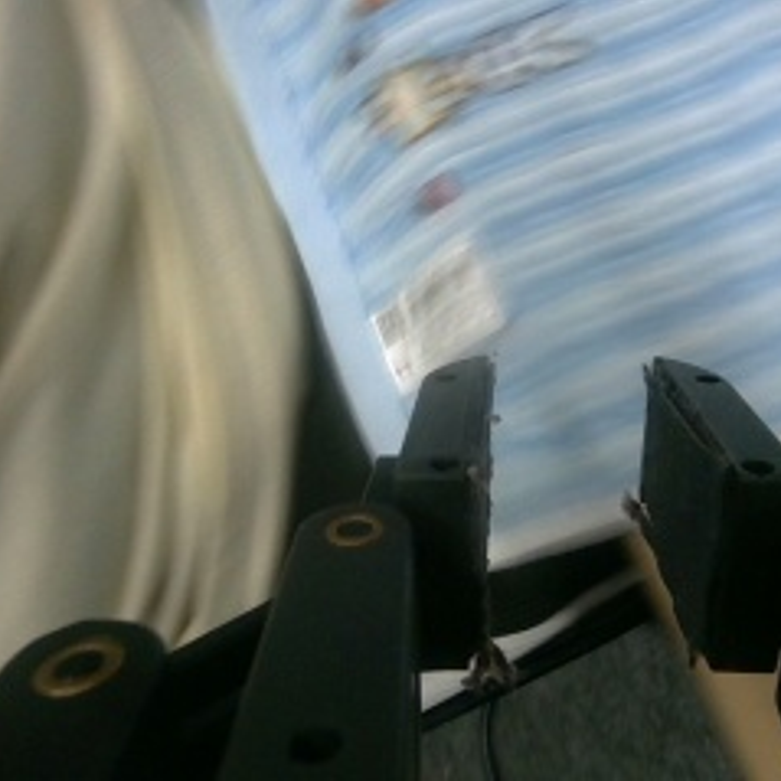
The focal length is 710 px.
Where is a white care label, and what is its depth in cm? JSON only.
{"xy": [439, 325], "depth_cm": 18.4}
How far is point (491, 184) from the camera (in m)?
0.19
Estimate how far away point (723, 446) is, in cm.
7.9
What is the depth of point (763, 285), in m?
0.18
